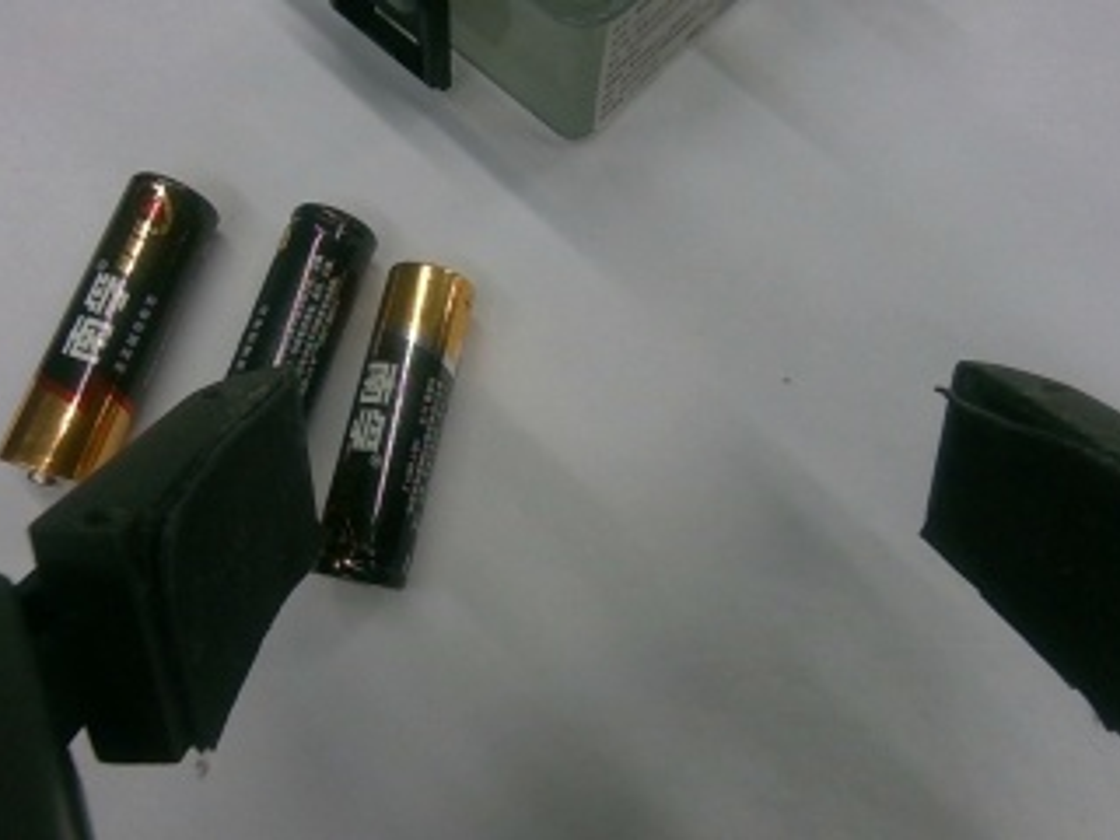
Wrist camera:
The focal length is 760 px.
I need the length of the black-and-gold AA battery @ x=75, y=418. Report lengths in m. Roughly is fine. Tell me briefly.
Taking its longest dimension, the black-and-gold AA battery @ x=75, y=418 measures about 0.05 m.

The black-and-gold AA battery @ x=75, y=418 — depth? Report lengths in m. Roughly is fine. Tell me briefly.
In this image, the depth of the black-and-gold AA battery @ x=75, y=418 is roughly 0.11 m.

